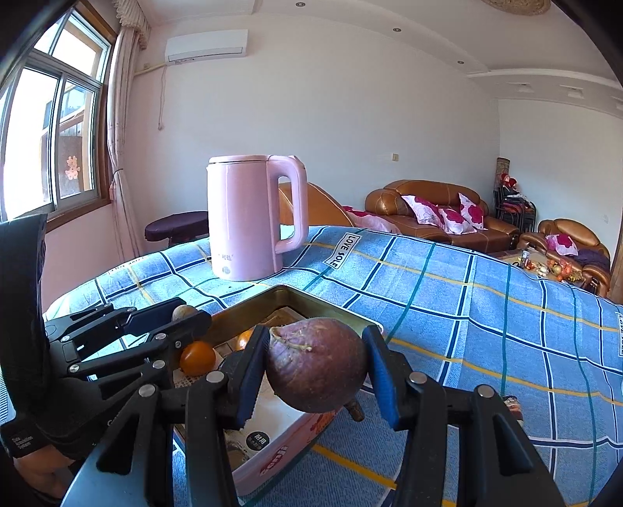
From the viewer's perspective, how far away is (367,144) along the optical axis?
2.323 metres

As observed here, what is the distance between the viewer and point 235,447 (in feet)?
0.405

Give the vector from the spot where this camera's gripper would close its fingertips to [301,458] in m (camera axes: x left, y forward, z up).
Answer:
(0.011, 0.012, -0.108)

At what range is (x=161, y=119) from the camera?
5.109ft

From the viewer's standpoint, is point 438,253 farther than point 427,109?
No

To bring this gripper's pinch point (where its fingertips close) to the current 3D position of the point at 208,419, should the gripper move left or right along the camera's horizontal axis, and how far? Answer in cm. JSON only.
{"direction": "left", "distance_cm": 3.2}

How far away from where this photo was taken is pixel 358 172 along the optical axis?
2411mm

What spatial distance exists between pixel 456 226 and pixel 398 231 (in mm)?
940

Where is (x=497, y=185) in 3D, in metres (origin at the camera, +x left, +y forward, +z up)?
(-3.035, 2.933, 1.386)

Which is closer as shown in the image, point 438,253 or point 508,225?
point 438,253

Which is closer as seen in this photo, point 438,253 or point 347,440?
point 347,440

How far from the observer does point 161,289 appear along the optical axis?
354mm

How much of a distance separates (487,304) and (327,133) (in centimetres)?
234.8

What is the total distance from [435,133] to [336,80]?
1.497m

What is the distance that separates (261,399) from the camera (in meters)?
0.192

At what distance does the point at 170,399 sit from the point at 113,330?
0.398 feet

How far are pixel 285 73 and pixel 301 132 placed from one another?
0.687 metres

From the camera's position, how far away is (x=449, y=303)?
0.312m

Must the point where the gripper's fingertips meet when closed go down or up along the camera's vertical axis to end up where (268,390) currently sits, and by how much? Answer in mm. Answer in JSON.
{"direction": "down", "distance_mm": 78}

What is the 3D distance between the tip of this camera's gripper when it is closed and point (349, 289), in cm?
25.1

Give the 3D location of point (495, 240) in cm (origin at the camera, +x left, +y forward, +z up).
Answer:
(-209.6, 217.3, 33.0)

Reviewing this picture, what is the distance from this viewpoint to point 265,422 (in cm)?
16.8

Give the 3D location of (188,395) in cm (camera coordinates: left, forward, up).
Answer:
(4.1, 6.3, -4.2)

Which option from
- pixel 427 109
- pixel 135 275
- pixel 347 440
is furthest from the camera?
pixel 427 109

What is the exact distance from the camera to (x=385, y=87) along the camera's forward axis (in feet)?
6.873

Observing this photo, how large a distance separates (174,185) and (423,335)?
2.314 metres

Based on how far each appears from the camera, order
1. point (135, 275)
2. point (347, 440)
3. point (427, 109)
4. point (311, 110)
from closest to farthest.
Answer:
1. point (347, 440)
2. point (135, 275)
3. point (311, 110)
4. point (427, 109)
